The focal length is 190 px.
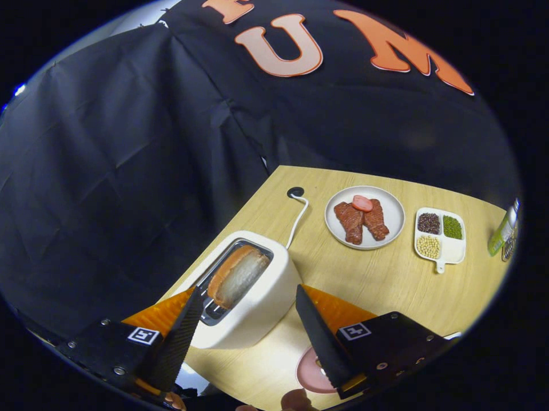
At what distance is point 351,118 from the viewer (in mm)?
553

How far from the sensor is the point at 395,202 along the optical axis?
41.3 centimetres

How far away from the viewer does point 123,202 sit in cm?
60.1

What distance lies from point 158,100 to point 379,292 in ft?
3.619

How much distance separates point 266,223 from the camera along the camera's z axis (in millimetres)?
539

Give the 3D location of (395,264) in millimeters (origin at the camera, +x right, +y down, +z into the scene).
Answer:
(262, 135, 319)

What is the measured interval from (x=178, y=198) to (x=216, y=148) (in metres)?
0.357

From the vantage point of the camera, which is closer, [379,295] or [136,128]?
[379,295]

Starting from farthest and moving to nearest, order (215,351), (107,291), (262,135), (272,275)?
(262,135) > (107,291) > (215,351) > (272,275)

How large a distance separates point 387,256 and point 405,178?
1.320 feet

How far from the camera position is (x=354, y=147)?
0.650 metres

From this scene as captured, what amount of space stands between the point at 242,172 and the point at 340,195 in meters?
0.670

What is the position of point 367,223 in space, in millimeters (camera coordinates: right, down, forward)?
(222, 46, 406)

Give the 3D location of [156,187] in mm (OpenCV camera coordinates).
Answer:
(-525, -100, 721)

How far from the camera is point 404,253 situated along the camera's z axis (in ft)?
1.079

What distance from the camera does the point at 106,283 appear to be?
51.8 cm

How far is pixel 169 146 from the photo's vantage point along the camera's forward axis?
730mm

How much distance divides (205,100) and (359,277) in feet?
3.359

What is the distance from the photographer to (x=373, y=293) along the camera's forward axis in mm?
293

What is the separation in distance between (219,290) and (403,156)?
68.1 centimetres

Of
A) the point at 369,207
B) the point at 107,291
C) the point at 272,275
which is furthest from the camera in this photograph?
the point at 107,291

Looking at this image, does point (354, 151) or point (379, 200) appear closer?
point (379, 200)

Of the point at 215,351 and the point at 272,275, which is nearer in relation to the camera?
the point at 272,275
